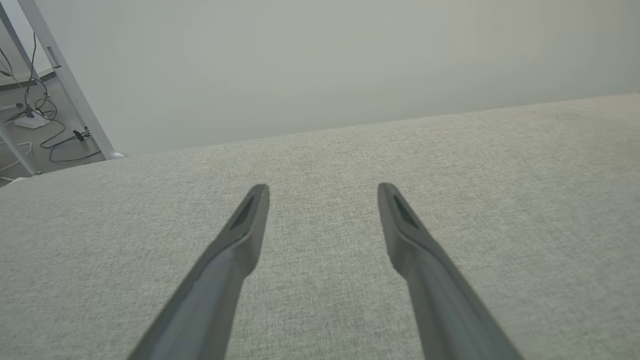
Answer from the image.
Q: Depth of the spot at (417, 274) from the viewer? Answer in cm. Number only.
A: 7.2
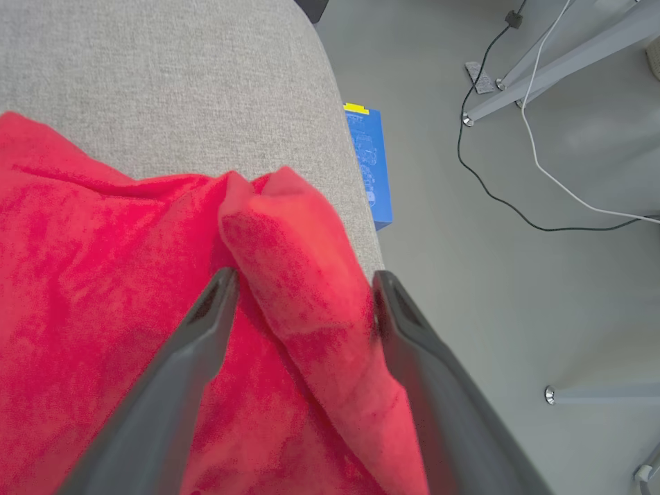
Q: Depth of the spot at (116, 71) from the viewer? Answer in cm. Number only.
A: 18.7
